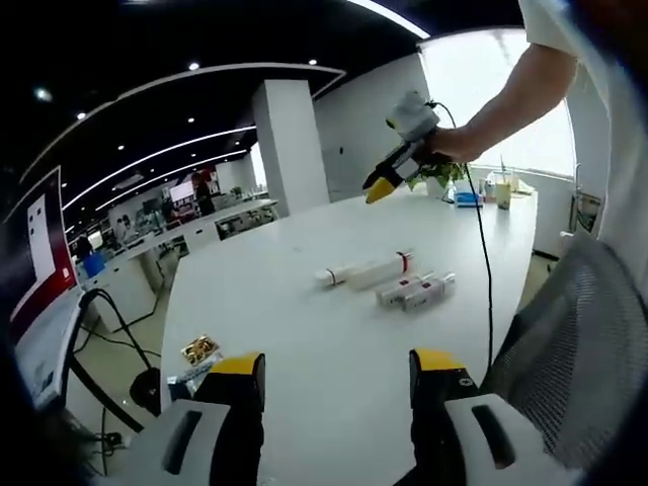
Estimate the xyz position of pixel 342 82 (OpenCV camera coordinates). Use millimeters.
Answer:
(139, -2902, 2698)

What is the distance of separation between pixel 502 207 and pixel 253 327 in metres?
1.073

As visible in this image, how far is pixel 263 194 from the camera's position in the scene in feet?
15.042

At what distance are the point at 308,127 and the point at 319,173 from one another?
0.717 m

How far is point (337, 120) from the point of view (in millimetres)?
3122

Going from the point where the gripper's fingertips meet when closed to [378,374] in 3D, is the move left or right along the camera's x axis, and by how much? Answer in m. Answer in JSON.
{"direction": "right", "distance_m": 0.056}

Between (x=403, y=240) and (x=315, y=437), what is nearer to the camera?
(x=315, y=437)

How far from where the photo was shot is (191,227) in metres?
2.197

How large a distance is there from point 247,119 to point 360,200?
4087 mm

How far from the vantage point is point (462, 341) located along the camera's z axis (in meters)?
0.237

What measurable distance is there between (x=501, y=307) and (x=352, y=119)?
136.91 inches

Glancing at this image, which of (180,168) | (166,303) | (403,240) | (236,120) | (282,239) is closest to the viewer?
(403,240)

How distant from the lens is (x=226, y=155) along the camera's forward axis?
4902 millimetres

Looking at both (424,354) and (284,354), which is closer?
(424,354)

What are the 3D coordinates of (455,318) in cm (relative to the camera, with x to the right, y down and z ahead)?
(18.4, 9.5, 28.0)

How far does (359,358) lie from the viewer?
256 mm

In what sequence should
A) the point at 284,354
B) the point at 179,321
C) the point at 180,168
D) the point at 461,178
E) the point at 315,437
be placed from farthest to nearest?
1. the point at 180,168
2. the point at 461,178
3. the point at 179,321
4. the point at 284,354
5. the point at 315,437

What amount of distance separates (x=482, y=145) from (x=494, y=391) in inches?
12.58

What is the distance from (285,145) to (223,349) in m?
2.778

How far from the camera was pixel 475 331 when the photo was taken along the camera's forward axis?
24.3 centimetres

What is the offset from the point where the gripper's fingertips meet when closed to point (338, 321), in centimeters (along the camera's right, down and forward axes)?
(1.0, 5.4, 21.0)

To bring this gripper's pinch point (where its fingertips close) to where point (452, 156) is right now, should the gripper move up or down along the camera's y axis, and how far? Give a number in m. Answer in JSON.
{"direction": "up", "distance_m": 0.209}

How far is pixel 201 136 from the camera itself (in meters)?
3.555

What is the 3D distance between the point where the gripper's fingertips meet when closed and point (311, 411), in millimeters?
142

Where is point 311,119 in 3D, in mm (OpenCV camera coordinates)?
(-328, -1941, 2587)

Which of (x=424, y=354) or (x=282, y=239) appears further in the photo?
(x=282, y=239)

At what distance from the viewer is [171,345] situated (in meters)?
0.310
